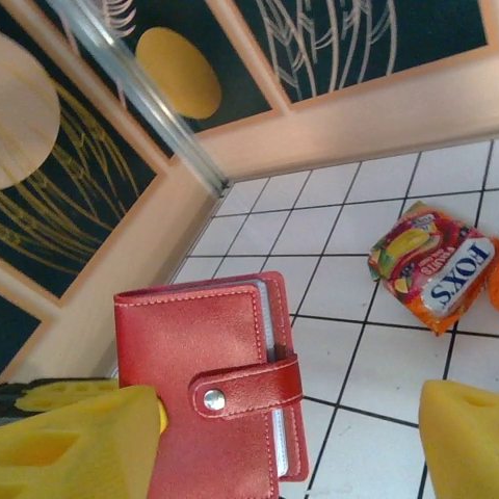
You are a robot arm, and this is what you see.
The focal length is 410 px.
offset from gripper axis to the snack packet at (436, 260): right 163 millimetres; down 125 millimetres
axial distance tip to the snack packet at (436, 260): 314 millimetres
